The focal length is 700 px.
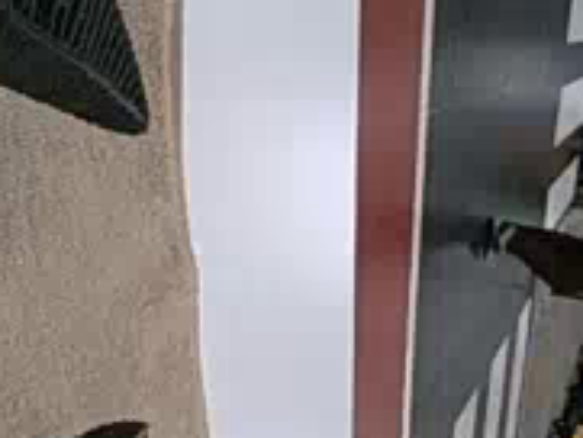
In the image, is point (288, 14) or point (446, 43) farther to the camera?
point (446, 43)

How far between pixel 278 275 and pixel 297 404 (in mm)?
107

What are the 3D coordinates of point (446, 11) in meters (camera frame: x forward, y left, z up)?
(3.264, -0.726, 0.968)

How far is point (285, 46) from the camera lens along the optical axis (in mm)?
421

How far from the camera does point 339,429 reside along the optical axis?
22.27 inches

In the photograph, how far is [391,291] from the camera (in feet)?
10.403

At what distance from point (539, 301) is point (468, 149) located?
3.360 m

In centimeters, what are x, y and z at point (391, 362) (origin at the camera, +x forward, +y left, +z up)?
(330.9, -48.4, -69.3)

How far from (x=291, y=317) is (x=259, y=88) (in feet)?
0.513

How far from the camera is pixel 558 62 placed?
19.189ft

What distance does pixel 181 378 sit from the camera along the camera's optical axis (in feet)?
1.221

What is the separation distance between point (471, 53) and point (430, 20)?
0.668 meters

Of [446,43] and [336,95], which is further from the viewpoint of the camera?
[446,43]

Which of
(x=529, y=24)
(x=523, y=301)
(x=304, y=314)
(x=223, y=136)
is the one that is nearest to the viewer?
(x=223, y=136)

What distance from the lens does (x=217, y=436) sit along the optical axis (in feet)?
1.352

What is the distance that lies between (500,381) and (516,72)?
8.649 ft

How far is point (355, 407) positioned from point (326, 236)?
2652 millimetres

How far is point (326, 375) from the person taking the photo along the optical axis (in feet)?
1.741

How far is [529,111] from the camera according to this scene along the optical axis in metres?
5.206

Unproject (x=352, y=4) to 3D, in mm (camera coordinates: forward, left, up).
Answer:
(476, -42, 142)

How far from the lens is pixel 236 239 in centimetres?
40.6

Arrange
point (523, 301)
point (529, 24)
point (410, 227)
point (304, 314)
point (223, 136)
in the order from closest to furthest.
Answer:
1. point (223, 136)
2. point (304, 314)
3. point (410, 227)
4. point (529, 24)
5. point (523, 301)

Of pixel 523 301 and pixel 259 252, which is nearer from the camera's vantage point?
pixel 259 252
